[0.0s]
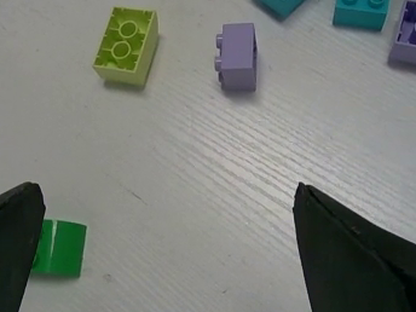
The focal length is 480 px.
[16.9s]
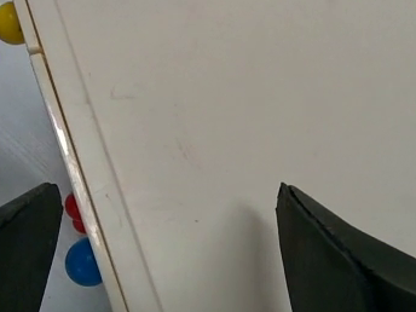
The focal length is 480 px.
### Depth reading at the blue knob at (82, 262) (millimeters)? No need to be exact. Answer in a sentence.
It's roughly 184 millimeters from the lens.

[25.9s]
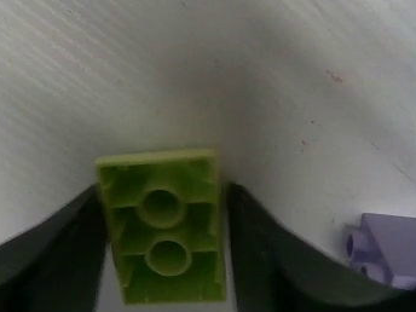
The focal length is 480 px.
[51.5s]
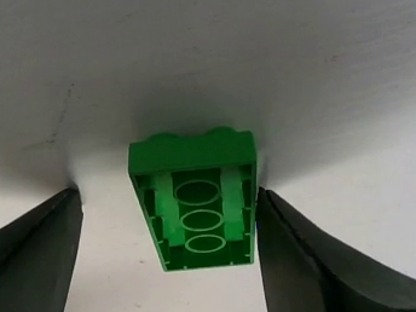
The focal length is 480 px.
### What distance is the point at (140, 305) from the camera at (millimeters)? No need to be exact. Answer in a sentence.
That's 237 millimeters.

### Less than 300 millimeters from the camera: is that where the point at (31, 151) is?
yes

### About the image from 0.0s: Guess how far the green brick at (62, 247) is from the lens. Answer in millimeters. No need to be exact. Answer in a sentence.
It's roughly 284 millimeters from the lens.

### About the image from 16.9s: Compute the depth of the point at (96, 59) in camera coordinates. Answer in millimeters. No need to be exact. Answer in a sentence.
Its depth is about 170 millimeters.

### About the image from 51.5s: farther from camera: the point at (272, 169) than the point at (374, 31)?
yes

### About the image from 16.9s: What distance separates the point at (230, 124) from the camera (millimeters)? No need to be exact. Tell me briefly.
175 millimeters or so.

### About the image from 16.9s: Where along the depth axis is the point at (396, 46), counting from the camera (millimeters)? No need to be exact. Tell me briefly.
202 millimeters.

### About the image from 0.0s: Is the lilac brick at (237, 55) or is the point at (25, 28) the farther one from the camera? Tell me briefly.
The point at (25, 28), by depth.

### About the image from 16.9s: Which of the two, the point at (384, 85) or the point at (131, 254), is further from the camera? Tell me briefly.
Farther: the point at (384, 85)

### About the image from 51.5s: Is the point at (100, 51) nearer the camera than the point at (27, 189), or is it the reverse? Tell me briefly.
the point at (100, 51)

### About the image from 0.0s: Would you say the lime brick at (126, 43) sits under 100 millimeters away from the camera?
no

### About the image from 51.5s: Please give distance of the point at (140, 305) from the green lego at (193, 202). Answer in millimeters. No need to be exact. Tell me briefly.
Around 125 millimeters.

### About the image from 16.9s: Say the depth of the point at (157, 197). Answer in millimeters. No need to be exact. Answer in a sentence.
The point at (157, 197) sits about 161 millimeters away.

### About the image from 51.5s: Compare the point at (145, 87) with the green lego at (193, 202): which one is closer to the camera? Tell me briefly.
The point at (145, 87), by the look of it.

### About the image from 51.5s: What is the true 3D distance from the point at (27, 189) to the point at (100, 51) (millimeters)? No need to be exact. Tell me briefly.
roughly 63 millimeters

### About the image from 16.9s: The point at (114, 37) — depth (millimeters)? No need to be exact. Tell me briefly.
Around 174 millimeters.

